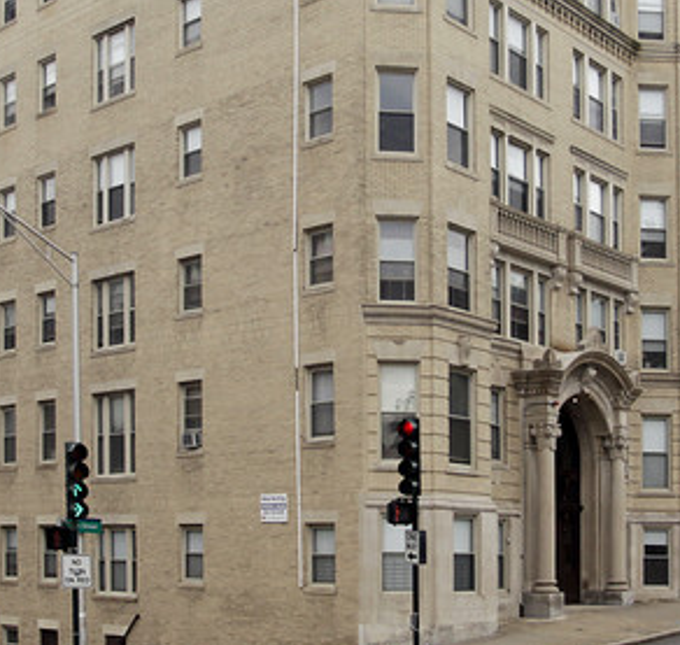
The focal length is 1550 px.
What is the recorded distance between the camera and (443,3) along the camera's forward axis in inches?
1384

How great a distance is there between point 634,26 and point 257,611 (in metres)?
21.6

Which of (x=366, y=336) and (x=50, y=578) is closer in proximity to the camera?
(x=366, y=336)

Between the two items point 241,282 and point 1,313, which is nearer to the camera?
point 241,282

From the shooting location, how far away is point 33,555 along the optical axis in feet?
150

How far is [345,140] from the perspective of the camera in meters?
34.5

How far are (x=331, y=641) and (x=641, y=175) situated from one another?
62.3ft

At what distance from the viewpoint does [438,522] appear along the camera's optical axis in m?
34.0

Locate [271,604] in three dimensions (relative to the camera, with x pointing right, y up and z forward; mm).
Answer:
(-1551, -6364, 35673)

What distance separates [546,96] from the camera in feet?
135

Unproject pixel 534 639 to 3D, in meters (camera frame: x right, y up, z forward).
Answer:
(4.27, -6.92, 34.44)

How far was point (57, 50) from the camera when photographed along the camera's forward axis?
1790 inches

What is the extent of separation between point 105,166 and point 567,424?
48.3 feet

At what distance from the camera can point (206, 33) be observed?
3906 cm

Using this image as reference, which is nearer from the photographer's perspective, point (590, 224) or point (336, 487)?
point (336, 487)

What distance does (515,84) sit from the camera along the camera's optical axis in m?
39.8

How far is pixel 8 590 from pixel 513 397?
17.3 metres

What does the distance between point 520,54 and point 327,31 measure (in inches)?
278

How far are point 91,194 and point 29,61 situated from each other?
19.3ft

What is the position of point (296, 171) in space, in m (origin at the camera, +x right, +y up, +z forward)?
(-1.00, 3.51, 35.84)

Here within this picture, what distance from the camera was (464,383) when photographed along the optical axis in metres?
35.8
